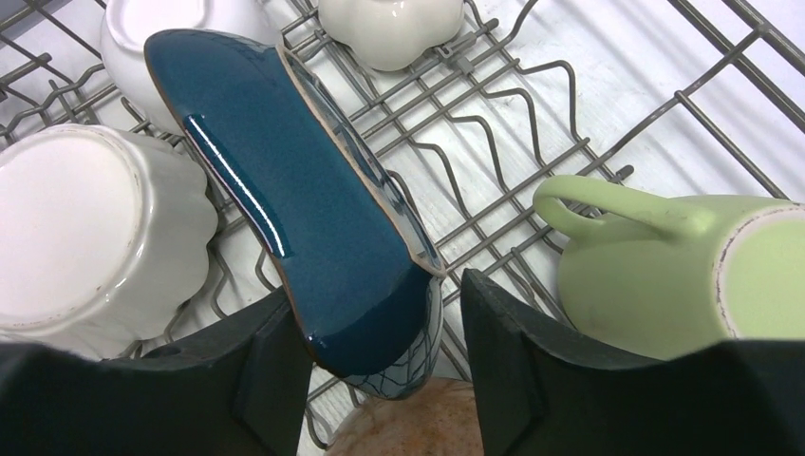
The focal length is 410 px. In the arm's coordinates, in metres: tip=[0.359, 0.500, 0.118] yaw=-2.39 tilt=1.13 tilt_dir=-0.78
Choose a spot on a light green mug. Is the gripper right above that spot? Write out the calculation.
Light green mug: at (683, 266)
Where the gripper would land: (391, 277)
Gap right in the picture ≈ 0.100 m
Gap up in the picture ≈ 0.001 m
Picture right, in the arm's axes = (cos(yaw), sin(yaw)) = (cos(-2.39), sin(-2.39)) = (-0.731, -0.683)
Picture up, in the arm's axes = (-sin(yaw), cos(yaw)) = (0.683, -0.731)
Move = gap right × picture right + gap up × picture up = 0.100 × (-0.731, -0.683) + 0.001 × (0.683, -0.731) = (-0.072, -0.069) m
Goal = tip + move = (0.359, 0.500) + (-0.072, -0.069) = (0.287, 0.431) m
Length of the move = √((-0.072)² + (-0.069)²) = 0.100 m
Lined up (within 0.02 m)? 0.100 ≥ 0.02, so no
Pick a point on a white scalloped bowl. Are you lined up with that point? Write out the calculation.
White scalloped bowl: at (389, 28)
Where the gripper would land: (391, 277)
Gap right in the picture ≈ -0.008 m
Gap up in the picture ≈ 0.160 m
Picture right, in the arm's axes = (cos(yaw), sin(yaw)) = (cos(-2.39), sin(-2.39)) = (-0.731, -0.683)
Picture up, in the arm's axes = (-sin(yaw), cos(yaw)) = (0.683, -0.731)
Move = gap right × picture right + gap up × picture up = -0.008 × (-0.731, -0.683) + 0.160 × (0.683, -0.731) = (0.115, -0.111) m
Goal = tip + move = (0.359, 0.500) + (0.115, -0.111) = (0.474, 0.389) m
Length of the move = √(0.115² + (-0.111)²) = 0.160 m
Lined up (within 0.02 m)? 0.160 ≥ 0.02, so no
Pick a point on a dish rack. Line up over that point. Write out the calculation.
Dish rack: at (493, 237)
Where the gripper would land: (391, 277)
Gap right in the picture ≈ 0.052 m
Gap up in the picture ≈ 0.036 m
Picture right, in the arm's axes = (cos(yaw), sin(yaw)) = (cos(-2.39), sin(-2.39)) = (-0.731, -0.683)
Picture up, in the arm's axes = (-sin(yaw), cos(yaw)) = (0.683, -0.731)
Move = gap right × picture right + gap up × picture up = 0.052 × (-0.731, -0.683) + 0.036 × (0.683, -0.731) = (-0.013, -0.062) m
Goal = tip + move = (0.359, 0.500) + (-0.013, -0.062) = (0.346, 0.438) m
Length of the move = √((-0.013)² + (-0.062)²) = 0.063 m
Already lined up (within 0.02 m)? 0.063 ≥ 0.02, so no
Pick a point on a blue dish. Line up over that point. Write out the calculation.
Blue dish: at (275, 138)
Where the gripper would land: (391, 277)
Gap right in the picture ≈ -0.031 m
Gap up in the picture ≈ 0.036 m
Picture right, in the arm's axes = (cos(yaw), sin(yaw)) = (cos(-2.39), sin(-2.39)) = (-0.731, -0.683)
Picture up, in the arm's axes = (-sin(yaw), cos(yaw)) = (0.683, -0.731)
Move = gap right × picture right + gap up × picture up = -0.031 × (-0.731, -0.683) + 0.036 × (0.683, -0.731) = (0.047, -0.005) m
Goal = tip + move = (0.359, 0.500) + (0.047, -0.005) = (0.406, 0.495) m
Length of the move = √(0.047² + (-0.005)²) = 0.047 m
Already lined up (within 0.02 m)? 0.047 ≥ 0.02, so no
